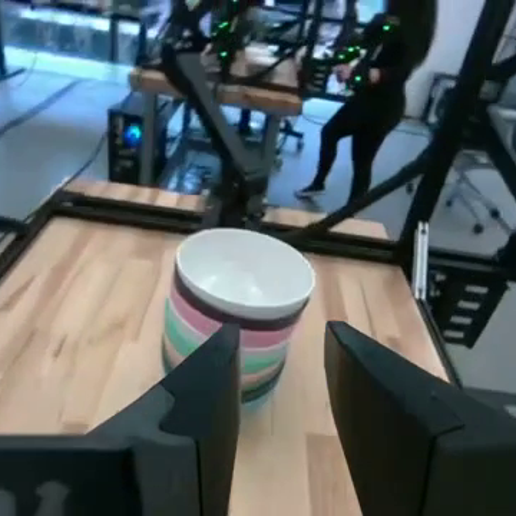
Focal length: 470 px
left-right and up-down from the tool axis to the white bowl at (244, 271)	left: 0.5 cm, down: 12.3 cm
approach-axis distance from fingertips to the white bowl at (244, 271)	36.8 cm
